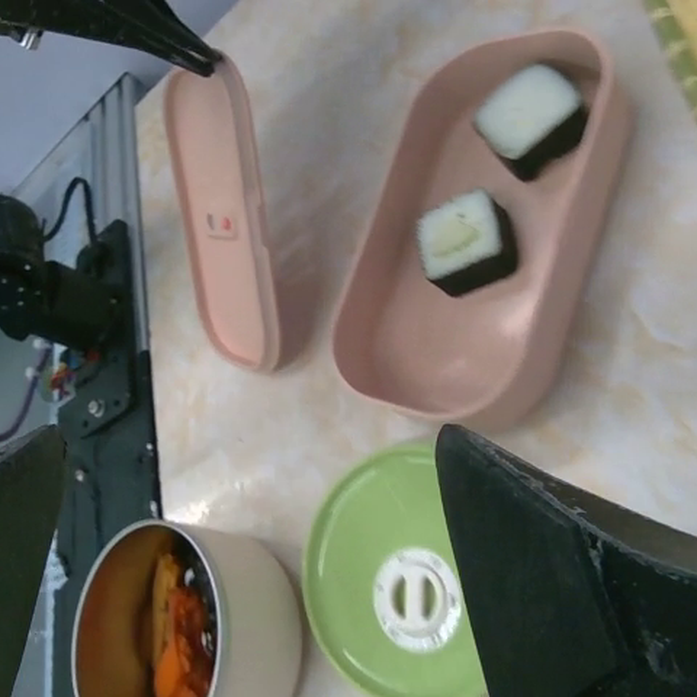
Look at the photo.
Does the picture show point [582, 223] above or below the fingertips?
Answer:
Above
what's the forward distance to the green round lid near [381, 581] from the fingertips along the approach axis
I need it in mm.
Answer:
26 mm
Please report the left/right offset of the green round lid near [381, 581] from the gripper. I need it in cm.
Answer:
Right 5.7 cm
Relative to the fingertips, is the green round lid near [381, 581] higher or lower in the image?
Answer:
Lower
